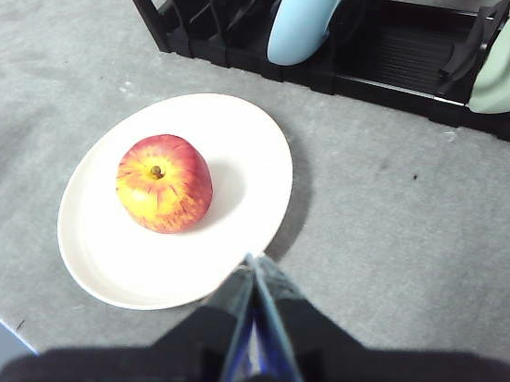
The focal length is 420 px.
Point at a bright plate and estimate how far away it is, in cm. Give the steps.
Location: (130, 265)
Edge pixels: (74, 279), (273, 122)
Span in the image = √((273 - 74)² + (279 - 122)²) = 253 px
Actual span ≈ 19.6 cm
Depth = focal length · actual span / span in the image = 420 · 19.6 / 253 = 32.5 cm
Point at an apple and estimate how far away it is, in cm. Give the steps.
Location: (165, 190)
Edge pixels: (130, 149), (199, 218)
Span in the image = √((199 - 130)² + (218 - 149)²) = 98 px
Actual span ≈ 7.2 cm
Depth = focal length · actual span / span in the image = 420 · 7.2 / 98 = 30.9 cm
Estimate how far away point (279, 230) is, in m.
0.323
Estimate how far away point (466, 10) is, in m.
0.369
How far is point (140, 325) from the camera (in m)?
0.308
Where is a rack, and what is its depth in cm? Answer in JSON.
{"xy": [401, 55], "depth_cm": 38.0}
